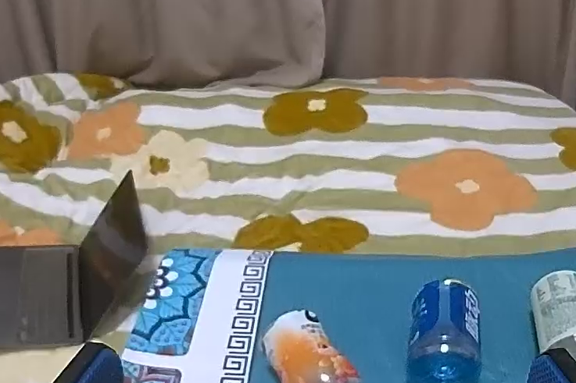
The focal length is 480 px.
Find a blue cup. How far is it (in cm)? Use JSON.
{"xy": [445, 336], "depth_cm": 37.0}
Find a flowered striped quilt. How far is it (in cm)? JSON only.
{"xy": [332, 155], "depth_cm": 107.2}
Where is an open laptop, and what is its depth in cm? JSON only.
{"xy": [59, 280], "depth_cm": 78.5}
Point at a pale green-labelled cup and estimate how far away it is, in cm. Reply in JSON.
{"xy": [567, 315], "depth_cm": 38.2}
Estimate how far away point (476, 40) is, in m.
1.502
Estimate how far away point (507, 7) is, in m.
1.450
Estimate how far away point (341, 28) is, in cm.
146.7
